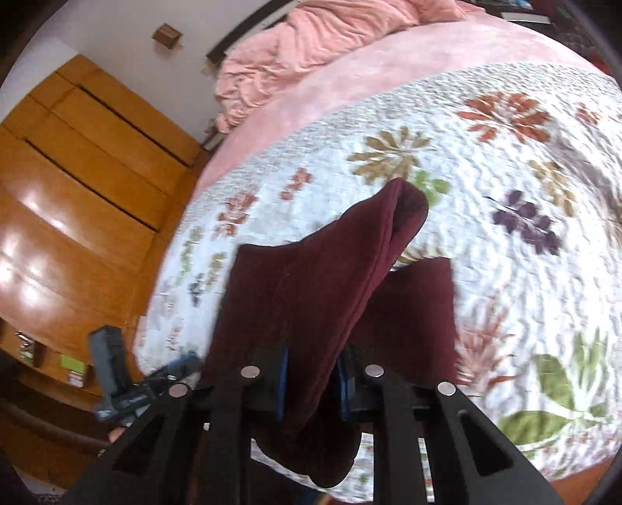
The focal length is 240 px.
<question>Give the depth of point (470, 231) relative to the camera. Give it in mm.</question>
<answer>210 mm</answer>
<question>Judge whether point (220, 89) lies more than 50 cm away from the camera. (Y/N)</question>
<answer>Y</answer>
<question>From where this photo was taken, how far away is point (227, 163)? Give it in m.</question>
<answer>0.834 m</answer>
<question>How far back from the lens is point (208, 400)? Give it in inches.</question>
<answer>2.5 in</answer>
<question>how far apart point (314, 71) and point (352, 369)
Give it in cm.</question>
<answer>124.2 cm</answer>
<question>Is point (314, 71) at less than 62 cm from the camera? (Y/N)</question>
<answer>N</answer>
